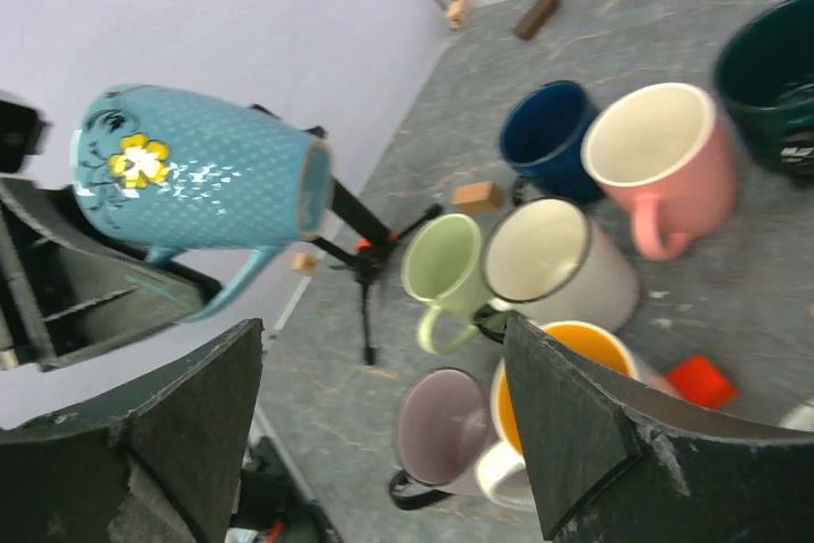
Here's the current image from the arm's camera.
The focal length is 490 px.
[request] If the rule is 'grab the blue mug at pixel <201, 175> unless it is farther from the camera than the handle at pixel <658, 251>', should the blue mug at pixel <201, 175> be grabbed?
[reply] yes
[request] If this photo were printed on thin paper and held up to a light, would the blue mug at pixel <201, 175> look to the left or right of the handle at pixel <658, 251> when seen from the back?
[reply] right
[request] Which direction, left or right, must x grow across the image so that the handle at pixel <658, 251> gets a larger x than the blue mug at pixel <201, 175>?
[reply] right
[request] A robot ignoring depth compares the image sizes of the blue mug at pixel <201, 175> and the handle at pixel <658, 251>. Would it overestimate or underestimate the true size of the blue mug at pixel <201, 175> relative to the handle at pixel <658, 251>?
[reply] overestimate
